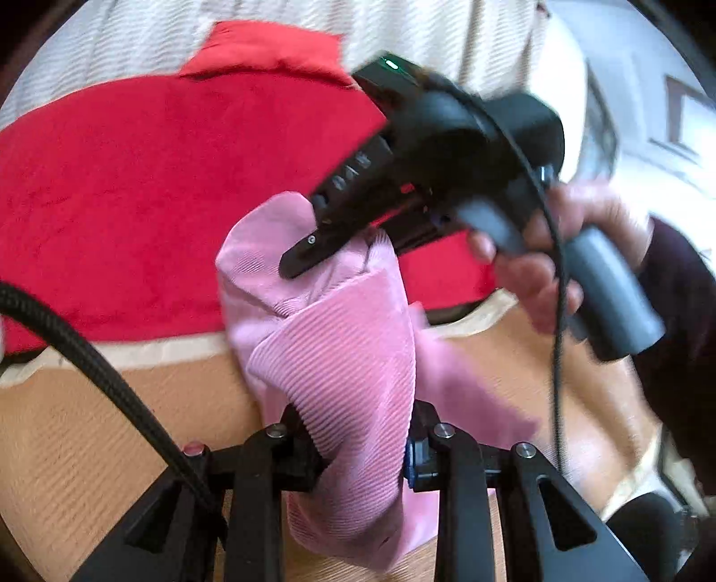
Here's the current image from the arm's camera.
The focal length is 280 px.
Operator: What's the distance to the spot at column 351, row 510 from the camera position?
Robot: 7.7 cm, roughly.
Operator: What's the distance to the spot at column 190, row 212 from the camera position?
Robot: 33.3 cm, roughly.
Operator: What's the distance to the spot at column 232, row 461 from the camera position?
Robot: 7.1 cm, roughly.
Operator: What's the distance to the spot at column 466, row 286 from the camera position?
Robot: 56.5 cm, roughly.
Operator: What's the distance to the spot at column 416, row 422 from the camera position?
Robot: 9.2 cm, roughly.
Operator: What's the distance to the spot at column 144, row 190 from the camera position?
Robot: 29.5 cm, roughly.
